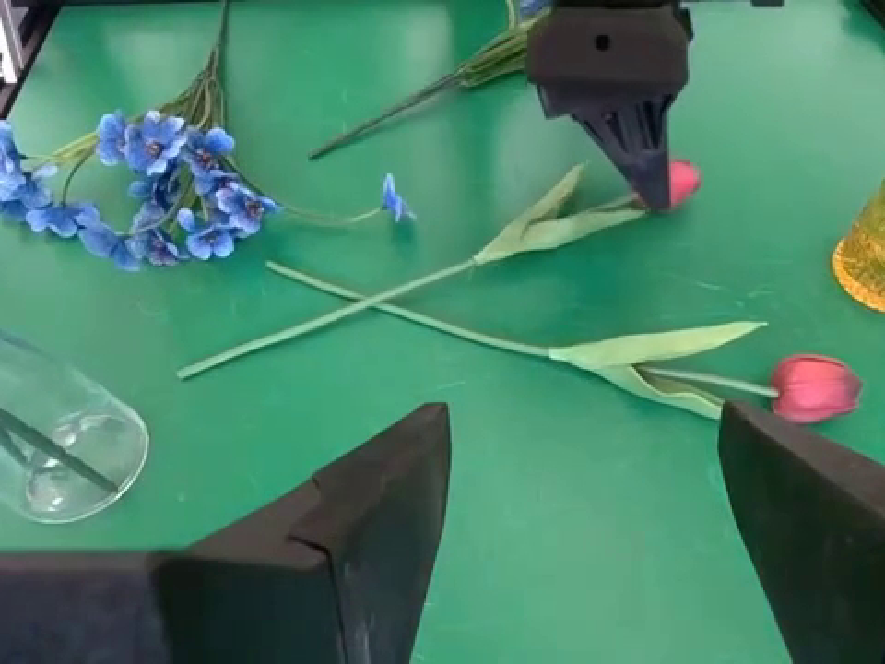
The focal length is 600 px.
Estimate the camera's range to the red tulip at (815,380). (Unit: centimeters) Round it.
30 centimeters

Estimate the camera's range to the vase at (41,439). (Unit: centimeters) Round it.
24 centimeters

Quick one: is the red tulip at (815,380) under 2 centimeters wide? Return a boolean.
false

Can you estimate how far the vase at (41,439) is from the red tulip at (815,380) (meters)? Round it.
0.35 meters

